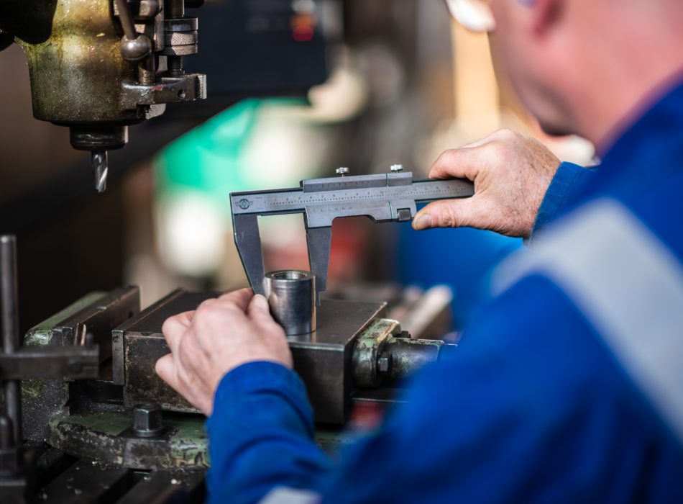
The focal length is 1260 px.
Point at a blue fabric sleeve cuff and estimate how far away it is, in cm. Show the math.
Position in the image: (261, 385)
Edges: (217, 388), (305, 390)
Span in pixels = sqrt((305 - 217)^2 + (390 - 388)^2) = 88 px
Physical span: about 6.7 cm
Distance = focal length * physical span / span in pixels = 1260 * 6.7 / 88 = 95.9 cm
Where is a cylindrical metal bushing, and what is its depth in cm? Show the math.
Position in the image: (292, 299)
Edges: (282, 270), (303, 333)
Span in pixels = sqrt((303 - 282)^2 + (333 - 270)^2) = 66 px
Physical span: about 5.7 cm
Distance = focal length * physical span / span in pixels = 1260 * 5.7 / 66 = 108.8 cm
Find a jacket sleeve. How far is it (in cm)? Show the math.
Position in the image: (560, 193)
Edges: (530, 240), (580, 166)
Span in pixels = sqrt((580 - 530)^2 + (240 - 166)^2) = 89 px
Physical span: about 8.5 cm
Distance = focal length * physical span / span in pixels = 1260 * 8.5 / 89 = 120.3 cm
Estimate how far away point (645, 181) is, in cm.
78.5
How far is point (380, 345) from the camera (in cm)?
110.0
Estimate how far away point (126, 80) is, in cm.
107.5
